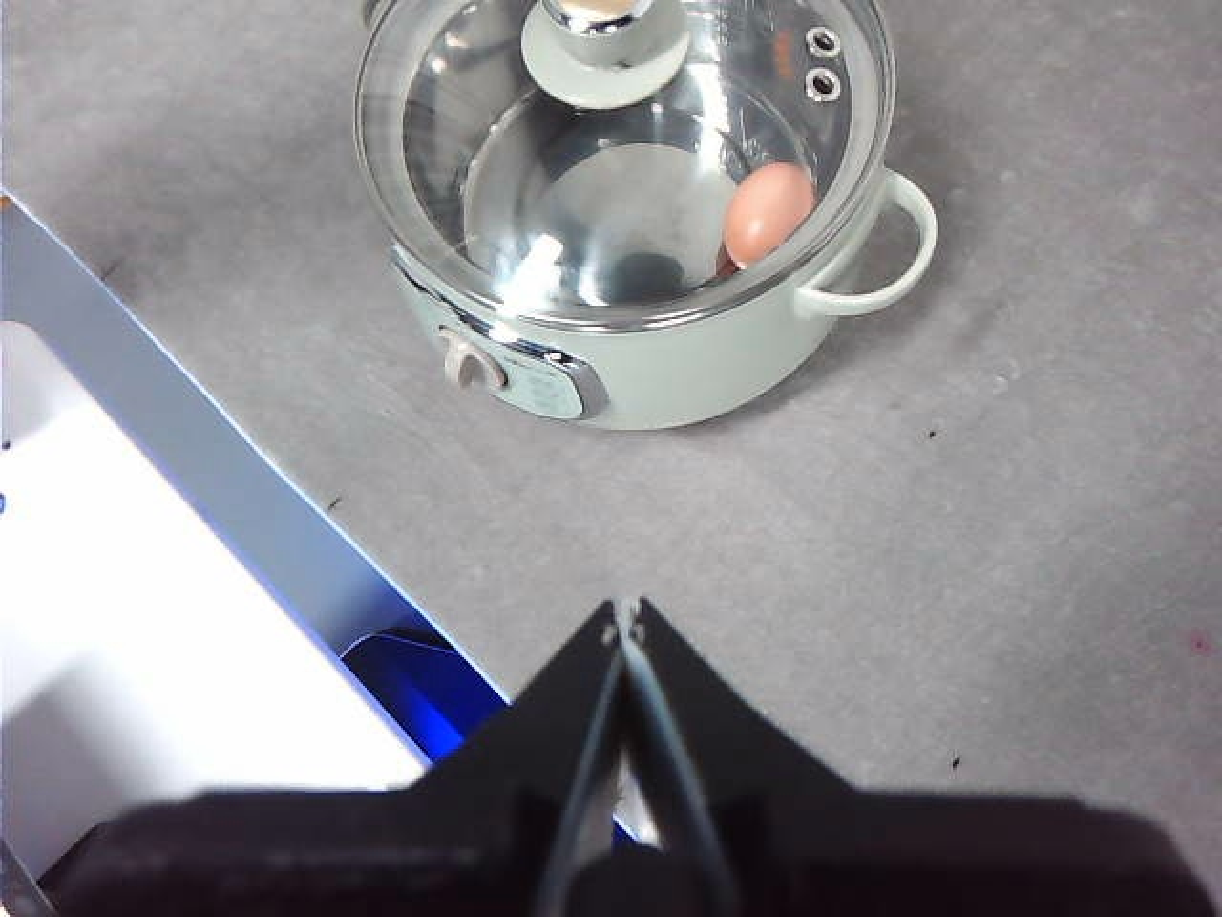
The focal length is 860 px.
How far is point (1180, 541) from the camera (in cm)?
43.7
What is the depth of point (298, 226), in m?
0.55
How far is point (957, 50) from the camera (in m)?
0.55
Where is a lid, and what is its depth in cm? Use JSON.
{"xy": [566, 201], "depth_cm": 51.0}
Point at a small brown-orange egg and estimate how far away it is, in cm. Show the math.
Pixel: (774, 199)
Endpoints: (725, 249), (805, 170)
Size in pixels = sqrt((805 - 725)^2 + (249 - 170)^2) = 112 px
Actual size ≈ 5.5 cm
Distance from the camera = focal length * actual size / size in pixels = 860 * 5.5 / 112 = 42.2 cm
